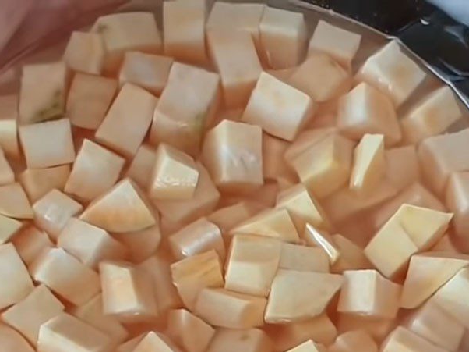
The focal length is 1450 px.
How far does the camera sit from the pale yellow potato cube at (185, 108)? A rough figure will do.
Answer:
about 18 inches
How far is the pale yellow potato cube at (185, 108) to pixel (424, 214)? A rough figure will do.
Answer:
about 3 inches
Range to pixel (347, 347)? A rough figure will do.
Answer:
about 16 inches
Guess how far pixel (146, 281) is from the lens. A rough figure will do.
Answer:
about 16 inches
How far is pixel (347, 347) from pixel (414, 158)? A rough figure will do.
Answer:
about 3 inches
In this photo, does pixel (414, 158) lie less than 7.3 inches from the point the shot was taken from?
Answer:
no
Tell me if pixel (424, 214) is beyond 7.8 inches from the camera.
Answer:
yes
